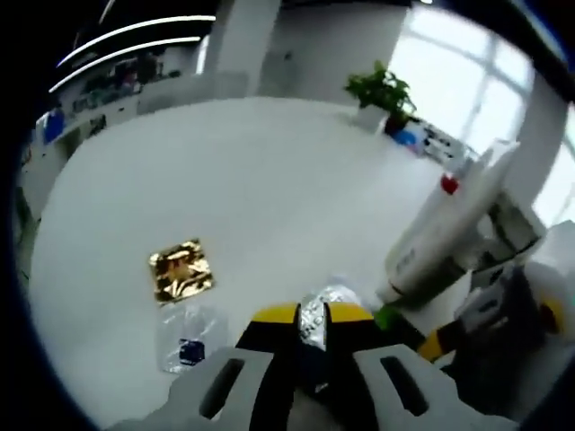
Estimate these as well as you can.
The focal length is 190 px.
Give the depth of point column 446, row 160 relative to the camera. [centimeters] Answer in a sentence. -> The camera is 88.7 centimeters from point column 446, row 160.
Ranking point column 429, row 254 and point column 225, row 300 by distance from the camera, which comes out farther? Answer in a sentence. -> Point column 225, row 300 is further away.
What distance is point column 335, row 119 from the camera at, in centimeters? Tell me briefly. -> Around 77.0 centimeters.
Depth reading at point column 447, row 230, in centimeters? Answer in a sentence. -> It's about 10.4 centimeters away.
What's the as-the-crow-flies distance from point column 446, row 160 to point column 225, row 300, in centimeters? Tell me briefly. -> Best guess: 126.3 centimeters.
